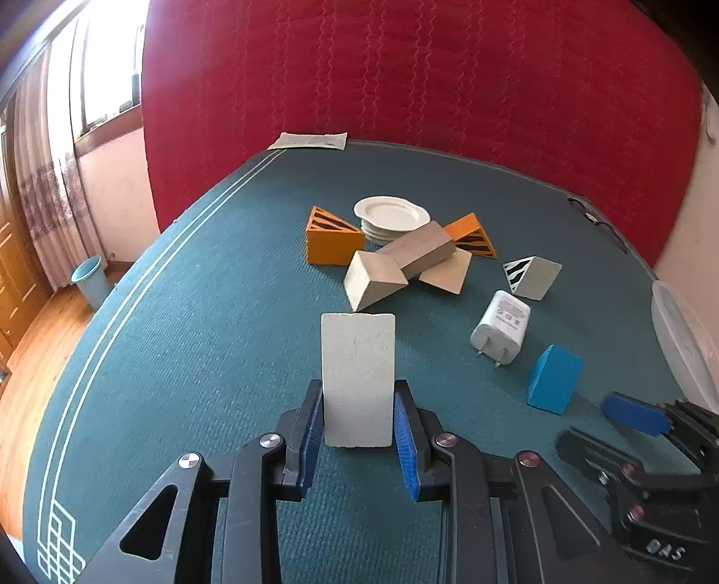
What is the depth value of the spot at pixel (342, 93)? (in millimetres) around 442 mm
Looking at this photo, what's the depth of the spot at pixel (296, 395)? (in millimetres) around 136 mm
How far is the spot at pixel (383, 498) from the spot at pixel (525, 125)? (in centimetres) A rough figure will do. around 70 cm
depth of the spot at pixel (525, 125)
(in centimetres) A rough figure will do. around 43 cm
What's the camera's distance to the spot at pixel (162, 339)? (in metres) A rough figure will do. around 0.15 m
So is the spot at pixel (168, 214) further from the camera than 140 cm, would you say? no
